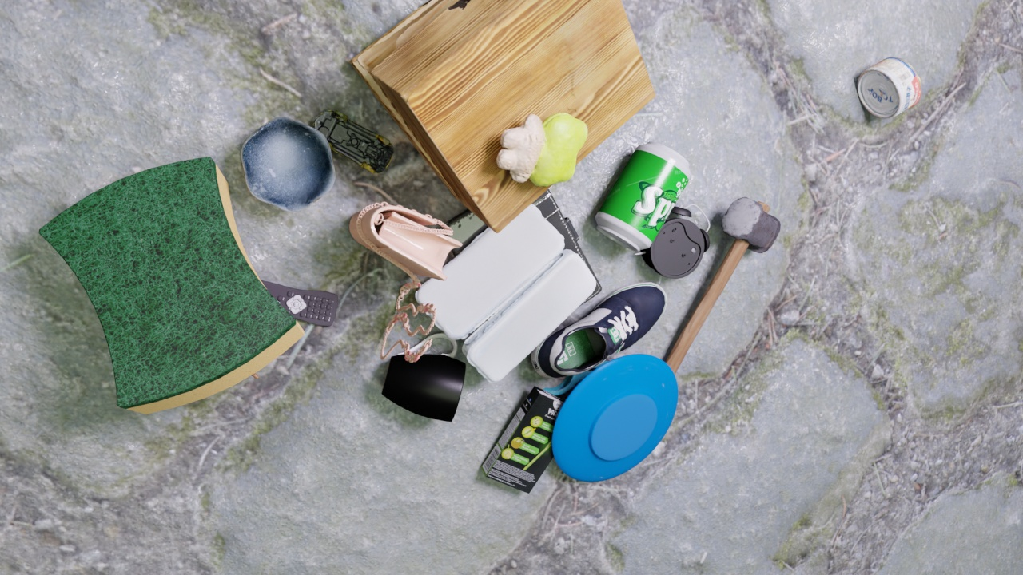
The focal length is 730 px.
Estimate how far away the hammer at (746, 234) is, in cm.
111.5
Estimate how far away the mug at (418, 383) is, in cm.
99.6
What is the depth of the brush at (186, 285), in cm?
82.4
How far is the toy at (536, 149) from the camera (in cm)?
84.1
